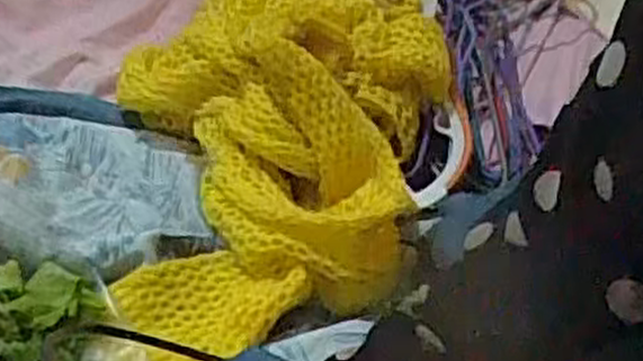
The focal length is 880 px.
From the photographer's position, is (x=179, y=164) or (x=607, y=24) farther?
(x=607, y=24)

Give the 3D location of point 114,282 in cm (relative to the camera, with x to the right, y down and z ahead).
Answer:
(-11.6, 5.7, 49.2)

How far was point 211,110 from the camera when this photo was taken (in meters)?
0.591

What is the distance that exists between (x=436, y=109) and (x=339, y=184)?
104mm

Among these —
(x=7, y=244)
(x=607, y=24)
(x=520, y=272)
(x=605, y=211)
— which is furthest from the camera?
(x=607, y=24)

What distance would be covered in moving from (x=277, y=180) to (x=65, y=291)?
14.9 cm

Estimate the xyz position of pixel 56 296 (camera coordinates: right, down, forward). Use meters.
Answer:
(-0.143, 0.063, 0.476)

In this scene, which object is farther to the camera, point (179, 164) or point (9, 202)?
point (179, 164)

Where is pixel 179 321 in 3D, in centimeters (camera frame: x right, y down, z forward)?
(-8.0, 7.9, 49.6)

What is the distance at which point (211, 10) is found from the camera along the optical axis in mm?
645

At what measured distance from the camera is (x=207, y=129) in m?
0.586

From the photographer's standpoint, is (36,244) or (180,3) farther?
(180,3)

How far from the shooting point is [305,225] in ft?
1.618

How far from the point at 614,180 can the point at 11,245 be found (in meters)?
0.366

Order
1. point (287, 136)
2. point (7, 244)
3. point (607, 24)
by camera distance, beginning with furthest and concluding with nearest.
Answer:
point (607, 24) > point (287, 136) > point (7, 244)

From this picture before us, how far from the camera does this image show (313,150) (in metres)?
0.555

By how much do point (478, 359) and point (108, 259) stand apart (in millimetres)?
288

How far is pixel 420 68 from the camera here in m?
0.615

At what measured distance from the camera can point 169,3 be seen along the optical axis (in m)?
0.773

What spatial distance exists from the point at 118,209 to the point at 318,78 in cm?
15.1

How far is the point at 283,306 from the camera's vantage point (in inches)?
19.16

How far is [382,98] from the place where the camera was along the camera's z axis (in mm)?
599

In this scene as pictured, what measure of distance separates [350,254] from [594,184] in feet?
0.830
